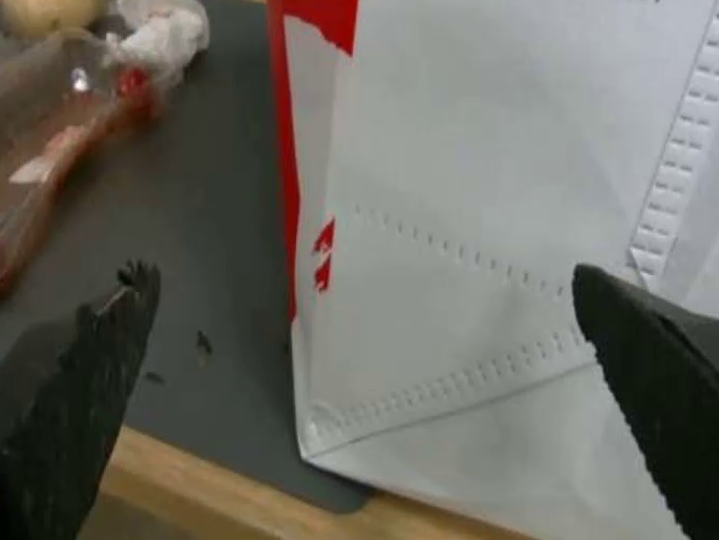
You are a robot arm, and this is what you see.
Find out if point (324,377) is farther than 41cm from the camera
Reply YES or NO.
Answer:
NO
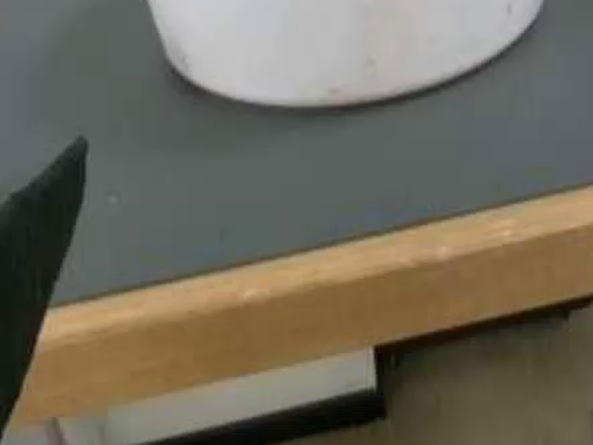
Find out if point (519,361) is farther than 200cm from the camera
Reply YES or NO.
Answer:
NO
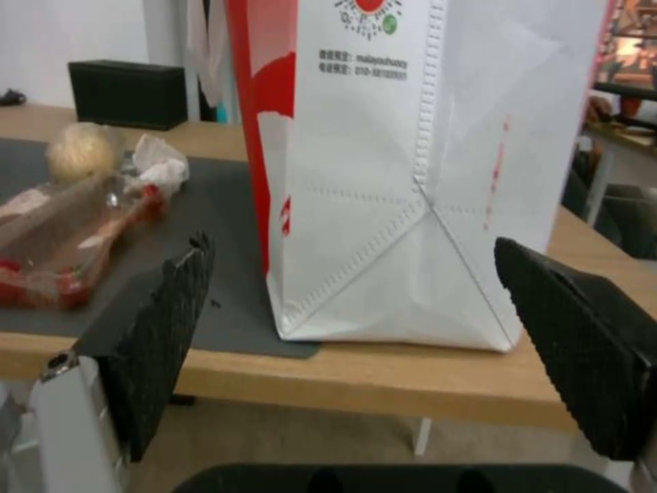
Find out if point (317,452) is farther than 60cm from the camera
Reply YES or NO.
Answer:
YES
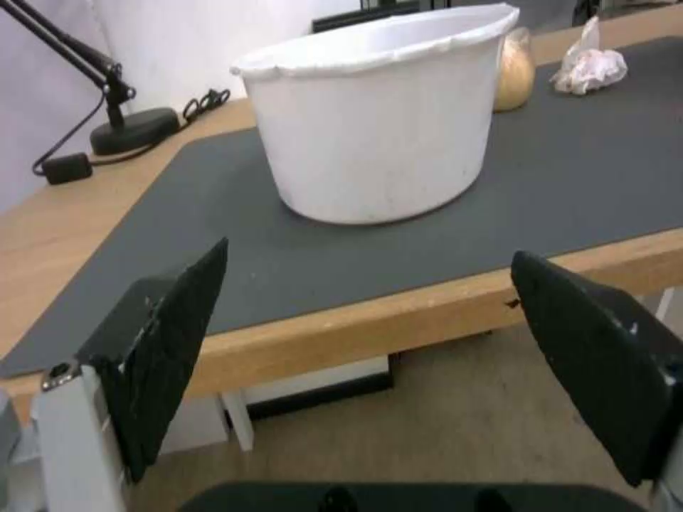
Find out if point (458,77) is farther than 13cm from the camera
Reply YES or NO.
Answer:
YES
